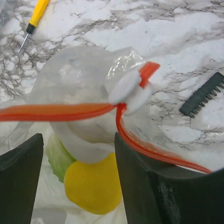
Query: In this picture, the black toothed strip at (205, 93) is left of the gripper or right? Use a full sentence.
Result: To grasp the black toothed strip at (205, 93), the jaws have to slide right.
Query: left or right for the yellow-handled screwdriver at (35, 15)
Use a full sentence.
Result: The side of the gripper that the yellow-handled screwdriver at (35, 15) is on is the left.
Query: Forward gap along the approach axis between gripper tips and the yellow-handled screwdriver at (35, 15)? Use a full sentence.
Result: Along the tool axis, the yellow-handled screwdriver at (35, 15) sits beyond the tool tip by 33.1 cm.
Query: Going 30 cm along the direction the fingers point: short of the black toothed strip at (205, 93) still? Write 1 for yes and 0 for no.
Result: 0
